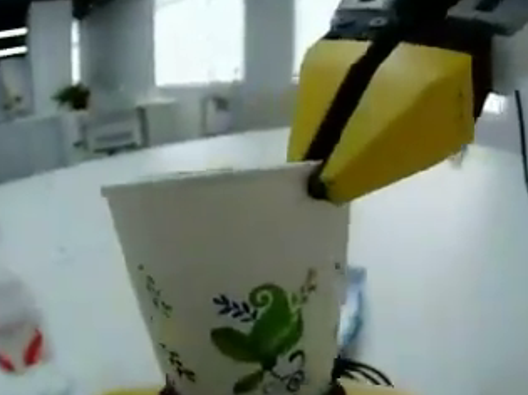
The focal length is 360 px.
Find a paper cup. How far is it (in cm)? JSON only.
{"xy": [233, 256], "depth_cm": 7.5}
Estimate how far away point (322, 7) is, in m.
2.391
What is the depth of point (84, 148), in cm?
300.7
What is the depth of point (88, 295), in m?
0.408
